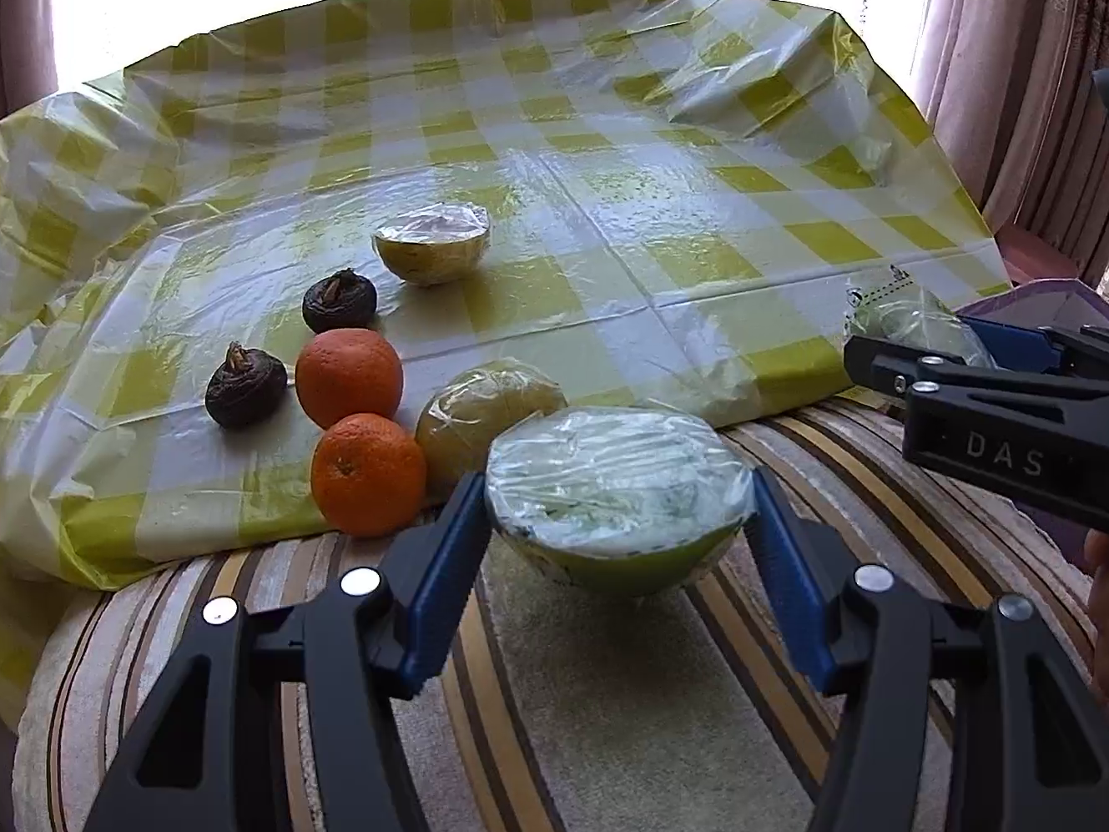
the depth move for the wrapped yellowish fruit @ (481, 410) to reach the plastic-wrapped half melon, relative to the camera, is closer
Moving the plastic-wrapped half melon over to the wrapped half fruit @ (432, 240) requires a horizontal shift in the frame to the left.
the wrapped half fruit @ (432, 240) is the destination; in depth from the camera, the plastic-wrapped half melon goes farther
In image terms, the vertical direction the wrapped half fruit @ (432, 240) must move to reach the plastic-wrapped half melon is down.
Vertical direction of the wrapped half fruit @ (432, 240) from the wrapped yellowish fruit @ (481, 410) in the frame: up
